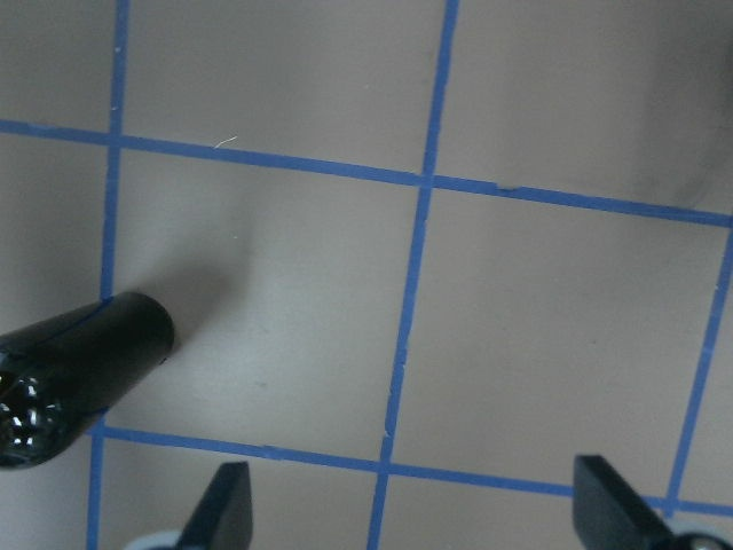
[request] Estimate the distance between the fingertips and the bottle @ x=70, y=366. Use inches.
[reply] roughly 8.4 in
